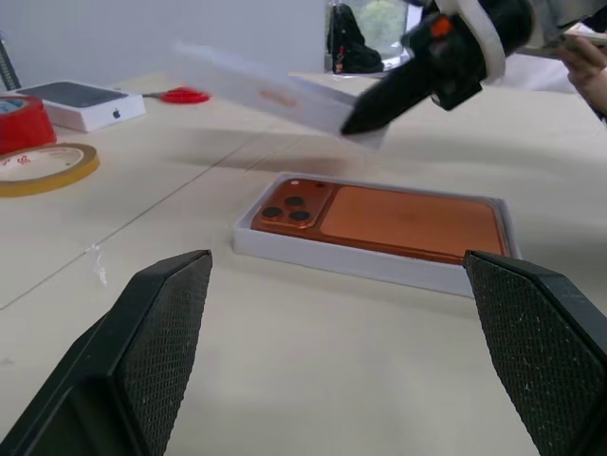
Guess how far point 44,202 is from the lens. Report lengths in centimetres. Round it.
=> 32 cm.
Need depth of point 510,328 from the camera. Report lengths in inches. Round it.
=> 3 in.
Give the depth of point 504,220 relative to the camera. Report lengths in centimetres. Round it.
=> 25 cm.
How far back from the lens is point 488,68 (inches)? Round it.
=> 9 in.
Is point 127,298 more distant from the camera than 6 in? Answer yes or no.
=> No.
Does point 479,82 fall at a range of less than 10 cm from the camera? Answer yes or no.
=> No.
